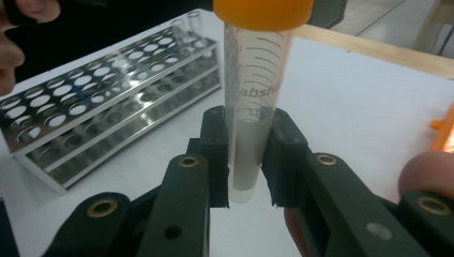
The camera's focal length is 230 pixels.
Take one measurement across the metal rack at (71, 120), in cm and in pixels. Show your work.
True size ≈ 23.8 cm
Opposite edges: (13, 156), (216, 61)
Size in pixels = √((216 − 13)² + (156 − 61)²) = 224 px
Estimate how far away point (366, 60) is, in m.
0.37
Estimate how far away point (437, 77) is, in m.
0.32
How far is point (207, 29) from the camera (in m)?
0.51
